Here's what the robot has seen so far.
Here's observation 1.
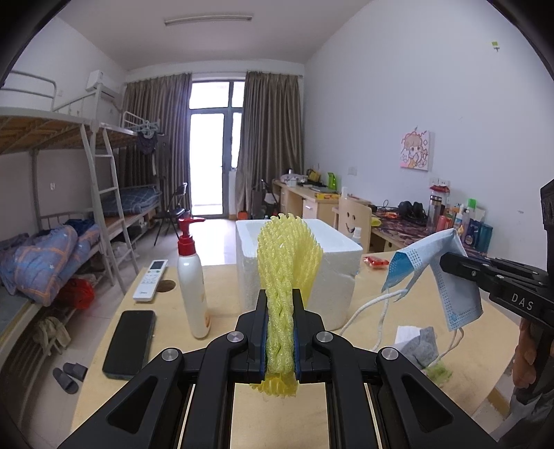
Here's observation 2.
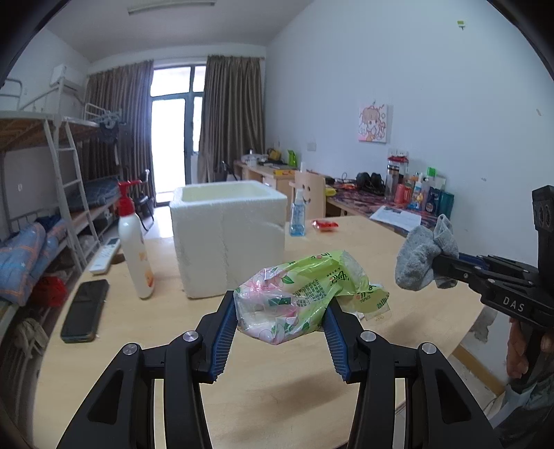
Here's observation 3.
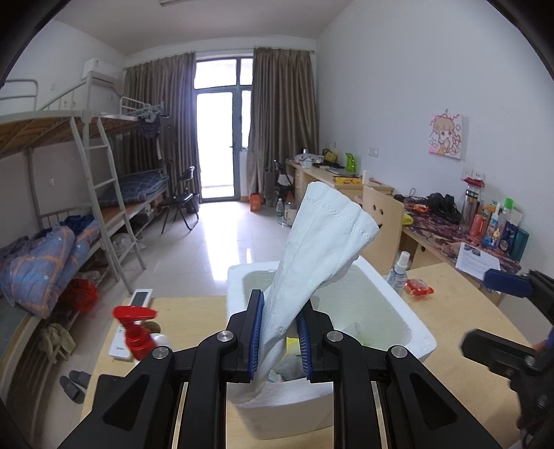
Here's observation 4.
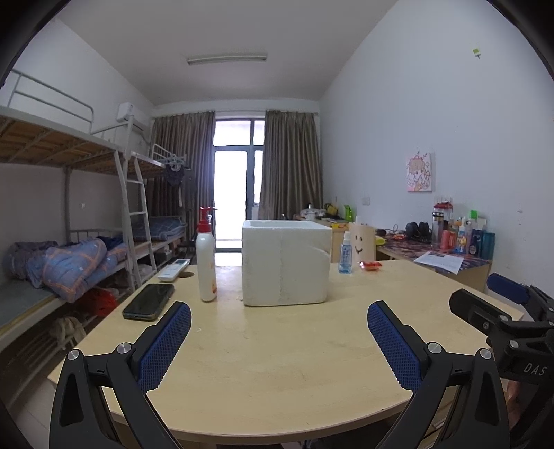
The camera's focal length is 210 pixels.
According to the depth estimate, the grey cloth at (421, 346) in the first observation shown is 25.9 centimeters from the camera.
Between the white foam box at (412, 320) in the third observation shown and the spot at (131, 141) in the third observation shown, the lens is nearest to the white foam box at (412, 320) in the third observation shown.
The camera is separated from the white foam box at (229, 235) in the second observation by 30.9 centimeters.
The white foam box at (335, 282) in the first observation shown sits 31.2 centimeters from the camera.
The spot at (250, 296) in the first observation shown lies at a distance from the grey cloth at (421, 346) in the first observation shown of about 28.8 centimeters.
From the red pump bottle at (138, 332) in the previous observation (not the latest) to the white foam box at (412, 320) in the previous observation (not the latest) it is 24.7 centimeters.
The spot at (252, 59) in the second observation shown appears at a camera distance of 278.6 centimeters.
